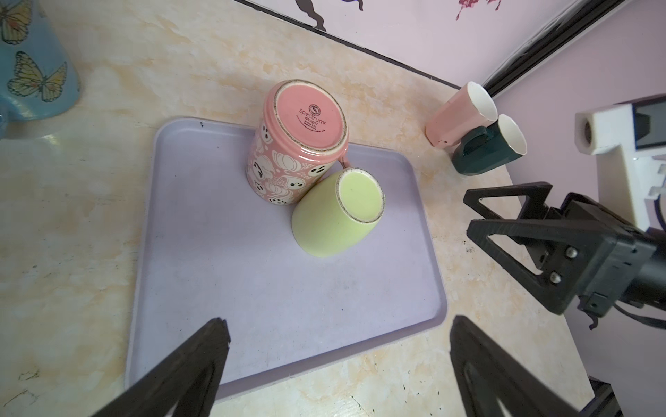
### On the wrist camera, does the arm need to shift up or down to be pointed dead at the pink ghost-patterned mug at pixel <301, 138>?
That's a move up.

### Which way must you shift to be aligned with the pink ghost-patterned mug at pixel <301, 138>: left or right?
That's left.

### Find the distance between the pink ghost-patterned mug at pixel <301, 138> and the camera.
Its depth is about 20.3 cm.

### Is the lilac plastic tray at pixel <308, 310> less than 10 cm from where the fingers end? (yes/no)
No

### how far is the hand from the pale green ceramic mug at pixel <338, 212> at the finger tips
roughly 12.8 cm

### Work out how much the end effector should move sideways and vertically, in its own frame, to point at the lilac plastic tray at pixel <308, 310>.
Shift 3.1 cm left and 14.0 cm down.

